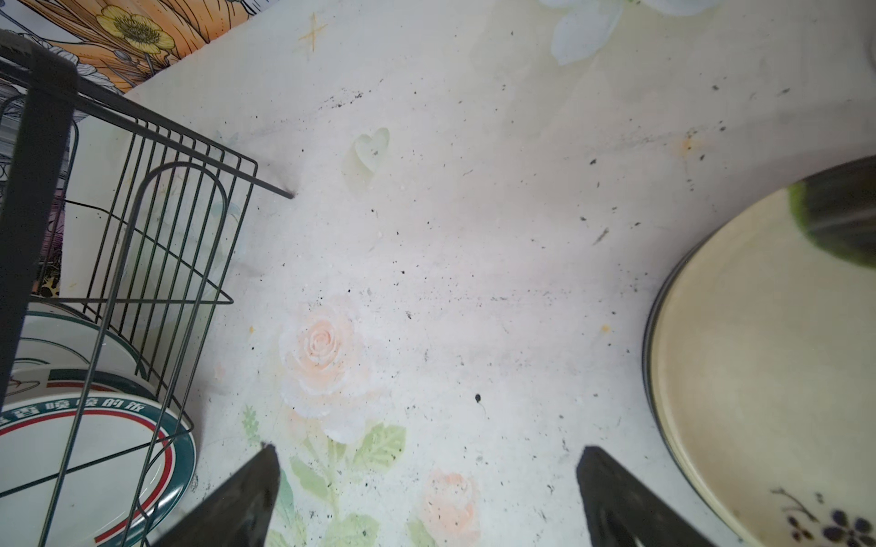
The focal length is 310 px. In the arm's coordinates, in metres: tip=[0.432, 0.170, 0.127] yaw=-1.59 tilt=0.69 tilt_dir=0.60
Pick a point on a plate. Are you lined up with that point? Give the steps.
Plate: pixel (120, 420)
Going straight down, the gripper lands at: (501, 387)
Gap right in the image ≈ -0.310 m
Gap up in the image ≈ -0.039 m
Image right, in the arm's axes = (cos(yaw), sin(yaw)) = (cos(-1.59), sin(-1.59)) = (-0.019, -1.000)
Image up, in the arm's axes = (-sin(yaw), cos(yaw)) = (1.000, -0.019)
Move = gap right * image right + gap up * image up = -0.310 * (-0.019, -1.000) + (-0.039) * (1.000, -0.019) = (-0.033, 0.311) m
Goal = tip + move = (0.432, 0.170) + (-0.033, 0.311) = (0.399, 0.481) m
Distance to move = sqrt((-0.033)^2 + 0.311^2) = 0.313 m
Lined up (within 0.02 m)? 0.313 >= 0.02, so no
